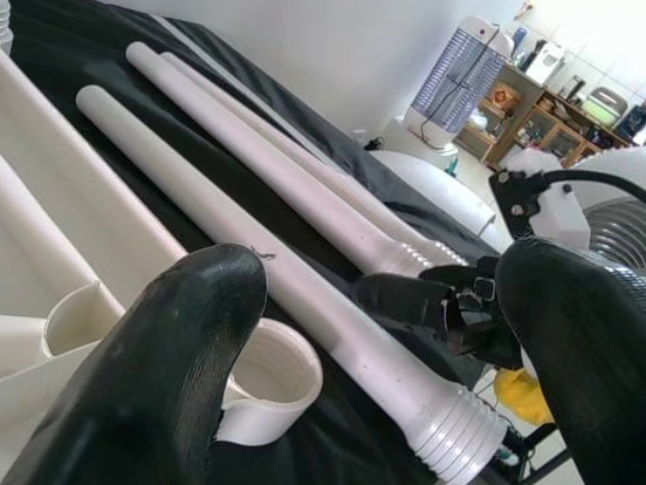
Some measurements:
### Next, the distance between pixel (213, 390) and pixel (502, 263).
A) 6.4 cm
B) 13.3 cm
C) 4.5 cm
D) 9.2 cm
A) 6.4 cm

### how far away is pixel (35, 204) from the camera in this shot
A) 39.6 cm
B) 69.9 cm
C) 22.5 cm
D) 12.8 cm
C) 22.5 cm

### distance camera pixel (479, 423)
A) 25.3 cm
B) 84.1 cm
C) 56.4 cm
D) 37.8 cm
A) 25.3 cm

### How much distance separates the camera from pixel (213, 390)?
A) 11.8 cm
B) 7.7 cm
B) 7.7 cm

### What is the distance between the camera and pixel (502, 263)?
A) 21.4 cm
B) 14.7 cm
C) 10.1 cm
C) 10.1 cm

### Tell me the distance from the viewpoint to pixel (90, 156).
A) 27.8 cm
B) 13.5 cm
A) 27.8 cm

